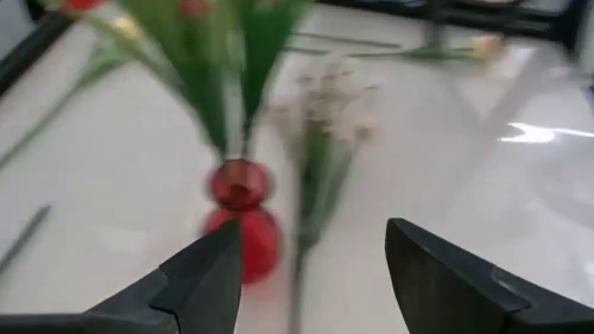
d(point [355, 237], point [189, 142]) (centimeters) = 20
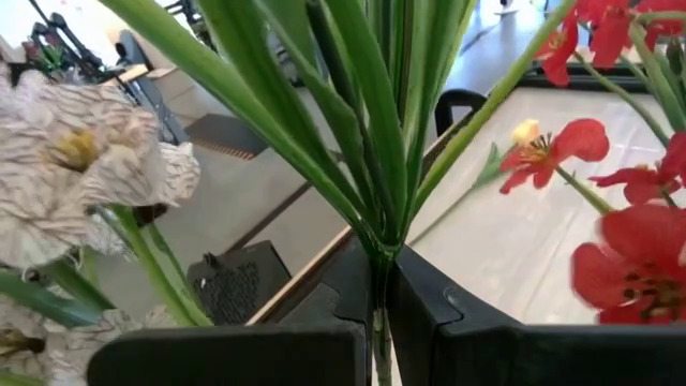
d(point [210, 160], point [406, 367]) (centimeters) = 319
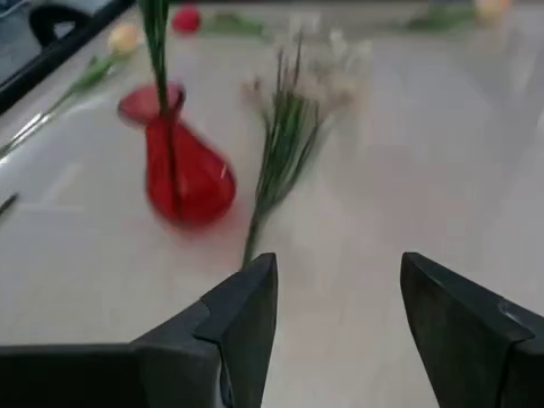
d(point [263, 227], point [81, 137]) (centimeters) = 25
